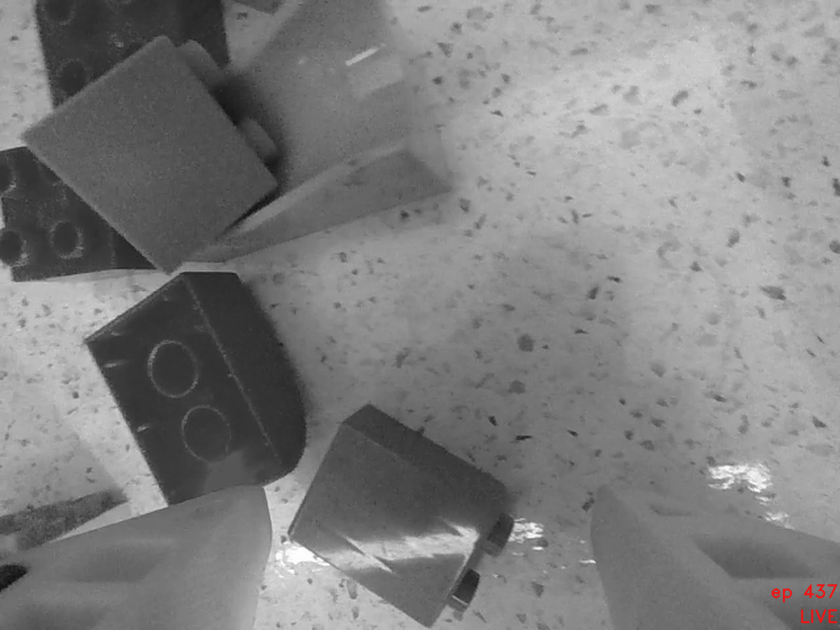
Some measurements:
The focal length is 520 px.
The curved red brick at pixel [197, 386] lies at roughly 4.3 inches from the camera.
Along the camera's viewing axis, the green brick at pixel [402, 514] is 4.3 inches out.
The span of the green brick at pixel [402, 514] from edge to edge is 1.5 inches.
